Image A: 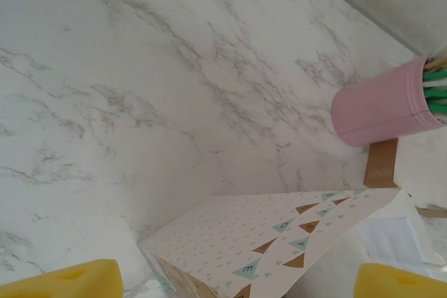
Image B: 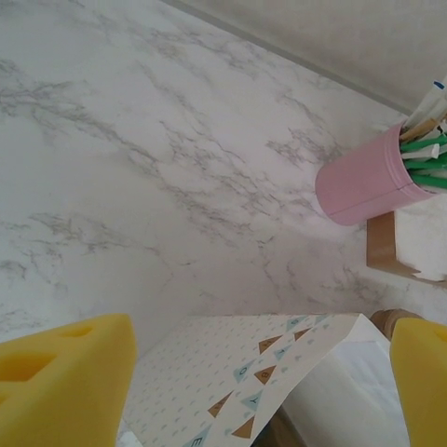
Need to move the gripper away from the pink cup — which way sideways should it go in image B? left
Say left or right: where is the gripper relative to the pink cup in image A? left
